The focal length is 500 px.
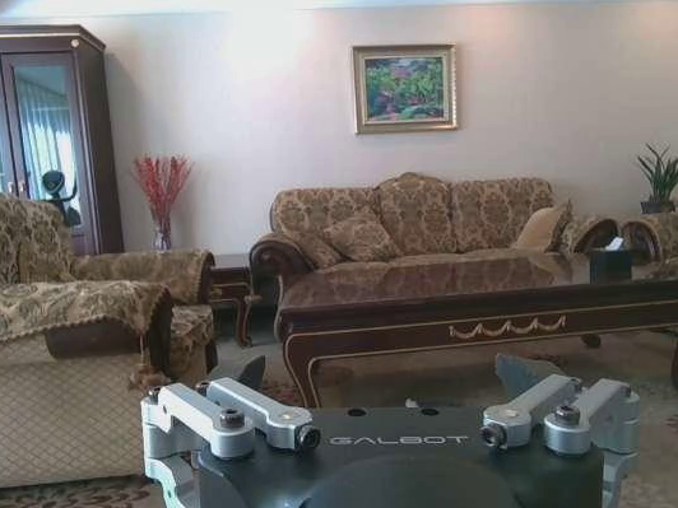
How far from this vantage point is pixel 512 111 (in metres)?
3.82

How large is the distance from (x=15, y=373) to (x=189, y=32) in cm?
287.3

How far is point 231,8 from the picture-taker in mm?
3626

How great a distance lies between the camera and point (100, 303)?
1.41 m

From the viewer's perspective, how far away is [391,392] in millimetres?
2241

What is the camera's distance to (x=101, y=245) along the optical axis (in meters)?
3.37

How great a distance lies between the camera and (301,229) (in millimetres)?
3189

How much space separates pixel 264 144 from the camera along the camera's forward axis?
12.292 feet

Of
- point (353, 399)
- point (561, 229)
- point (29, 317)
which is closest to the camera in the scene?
point (29, 317)

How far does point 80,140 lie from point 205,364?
6.220ft

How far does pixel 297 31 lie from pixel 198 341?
2637mm

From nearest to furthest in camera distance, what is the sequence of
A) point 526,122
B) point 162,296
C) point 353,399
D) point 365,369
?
point 162,296 → point 353,399 → point 365,369 → point 526,122

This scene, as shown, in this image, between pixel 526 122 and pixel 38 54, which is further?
pixel 526 122

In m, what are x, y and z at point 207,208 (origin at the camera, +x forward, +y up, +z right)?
(3.772, 0.343, -0.980)

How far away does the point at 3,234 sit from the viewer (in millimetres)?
1865

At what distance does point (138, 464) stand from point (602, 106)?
400.2 centimetres

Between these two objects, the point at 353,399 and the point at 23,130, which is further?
the point at 23,130

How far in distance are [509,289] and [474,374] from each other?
720 millimetres

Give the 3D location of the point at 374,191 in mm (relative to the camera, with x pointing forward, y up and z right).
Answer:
(3585, 447, 253)

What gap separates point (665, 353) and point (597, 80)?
235.6 centimetres

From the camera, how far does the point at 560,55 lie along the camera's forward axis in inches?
149.49

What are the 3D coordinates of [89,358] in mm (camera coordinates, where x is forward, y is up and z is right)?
(1514, -311, -741)

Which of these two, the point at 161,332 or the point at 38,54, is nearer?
the point at 161,332
